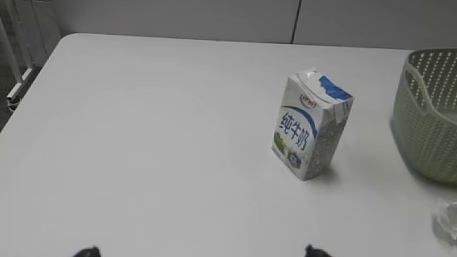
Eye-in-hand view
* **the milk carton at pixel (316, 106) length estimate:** 4.5 in
